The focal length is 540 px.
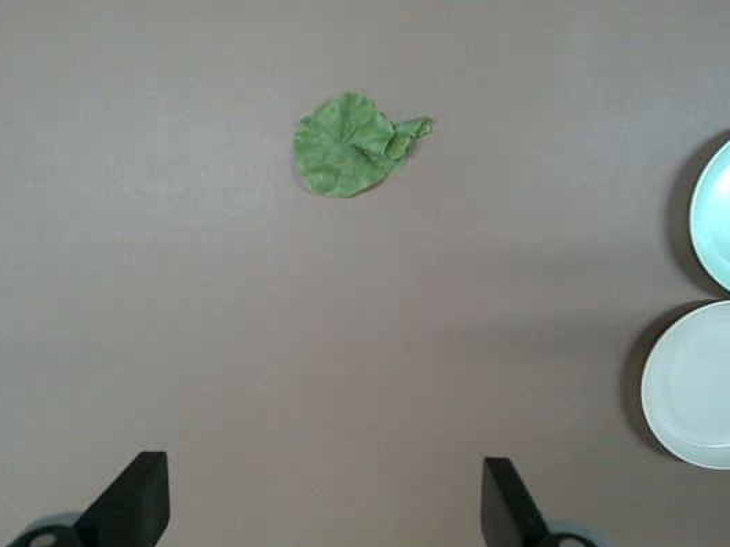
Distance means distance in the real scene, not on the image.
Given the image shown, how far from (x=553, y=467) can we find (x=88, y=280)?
1.950ft

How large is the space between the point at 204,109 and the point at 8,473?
512 millimetres

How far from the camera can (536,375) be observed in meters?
0.623

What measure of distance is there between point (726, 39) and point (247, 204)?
21.56 inches

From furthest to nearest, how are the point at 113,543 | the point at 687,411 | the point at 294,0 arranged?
the point at 687,411
the point at 294,0
the point at 113,543

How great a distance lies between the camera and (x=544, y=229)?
0.602 meters

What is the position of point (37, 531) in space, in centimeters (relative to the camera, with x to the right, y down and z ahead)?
(-6.9, 5.4, 11.0)

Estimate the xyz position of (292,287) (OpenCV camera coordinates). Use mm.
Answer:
(-84, 16, 616)

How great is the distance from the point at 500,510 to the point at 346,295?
493 mm

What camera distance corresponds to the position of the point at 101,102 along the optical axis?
59.5 centimetres

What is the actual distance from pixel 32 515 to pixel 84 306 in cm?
28.4

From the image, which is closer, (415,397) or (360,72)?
(360,72)

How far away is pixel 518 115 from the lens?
23.10 inches

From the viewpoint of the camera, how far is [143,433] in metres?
0.643

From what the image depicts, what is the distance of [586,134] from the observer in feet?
1.928

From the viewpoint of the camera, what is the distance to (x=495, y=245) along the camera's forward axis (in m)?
0.605

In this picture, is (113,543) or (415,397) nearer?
(113,543)

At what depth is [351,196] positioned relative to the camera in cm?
60.1

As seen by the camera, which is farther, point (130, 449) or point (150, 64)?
point (130, 449)

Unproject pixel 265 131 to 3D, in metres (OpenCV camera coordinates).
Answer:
(-0.111, -0.158, 0.595)

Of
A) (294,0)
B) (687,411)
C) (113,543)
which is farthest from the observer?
(687,411)

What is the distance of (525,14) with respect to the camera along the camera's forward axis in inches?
22.58

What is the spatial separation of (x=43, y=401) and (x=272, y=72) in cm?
47.9
